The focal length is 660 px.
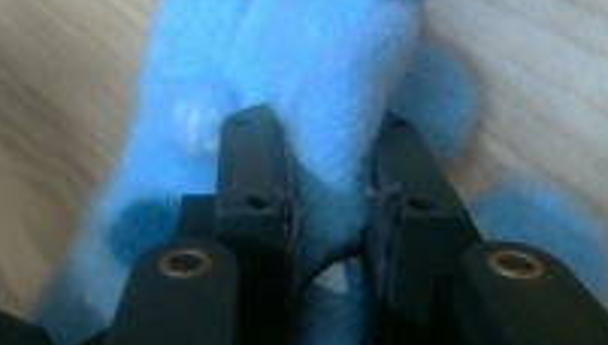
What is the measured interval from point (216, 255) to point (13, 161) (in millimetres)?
104

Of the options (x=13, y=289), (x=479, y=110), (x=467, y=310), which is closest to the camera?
(x=467, y=310)

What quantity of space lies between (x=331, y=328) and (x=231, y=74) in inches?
1.67

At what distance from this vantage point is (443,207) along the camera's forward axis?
0.071 metres

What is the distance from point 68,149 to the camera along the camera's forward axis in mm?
147

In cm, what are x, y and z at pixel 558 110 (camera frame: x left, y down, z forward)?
(-4.3, -1.1, 11.4)

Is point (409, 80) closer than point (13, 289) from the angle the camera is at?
Yes

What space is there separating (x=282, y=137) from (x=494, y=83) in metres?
0.050

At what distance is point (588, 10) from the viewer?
118 mm

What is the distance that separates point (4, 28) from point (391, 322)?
0.141 meters

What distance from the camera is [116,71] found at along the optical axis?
0.150 metres

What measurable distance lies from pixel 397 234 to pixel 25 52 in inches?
5.05

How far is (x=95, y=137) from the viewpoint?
0.478 feet

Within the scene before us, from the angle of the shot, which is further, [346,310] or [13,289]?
[13,289]

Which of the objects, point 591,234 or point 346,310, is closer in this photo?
point 346,310

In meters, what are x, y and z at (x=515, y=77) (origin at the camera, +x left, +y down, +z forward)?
(-0.037, -0.017, 0.119)

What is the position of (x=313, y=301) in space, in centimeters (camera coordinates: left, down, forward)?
(-0.1, 1.6, 8.2)

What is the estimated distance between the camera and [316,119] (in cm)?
7.8

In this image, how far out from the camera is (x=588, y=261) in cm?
10.4

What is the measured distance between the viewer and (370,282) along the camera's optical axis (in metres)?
0.079

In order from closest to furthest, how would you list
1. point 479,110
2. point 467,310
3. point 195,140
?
point 467,310, point 195,140, point 479,110

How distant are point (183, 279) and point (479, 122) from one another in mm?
68

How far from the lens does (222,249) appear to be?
6.9cm
